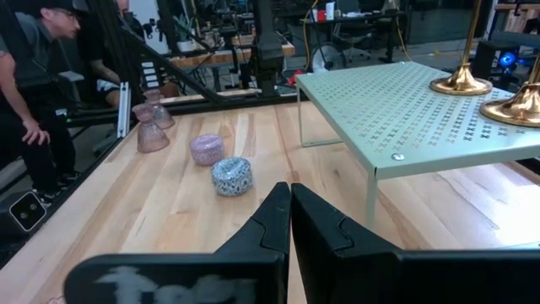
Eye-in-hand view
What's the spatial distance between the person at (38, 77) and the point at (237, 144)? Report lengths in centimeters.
approximately 56.6 centimeters
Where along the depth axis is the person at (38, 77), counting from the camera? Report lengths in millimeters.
approximately 692 millimeters
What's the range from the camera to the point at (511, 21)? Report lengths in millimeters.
approximately 2937 millimeters
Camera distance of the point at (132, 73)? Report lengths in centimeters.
approximately 69.2 centimeters
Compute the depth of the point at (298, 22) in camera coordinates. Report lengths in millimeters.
approximately 4089 millimeters
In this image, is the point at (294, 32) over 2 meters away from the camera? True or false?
true
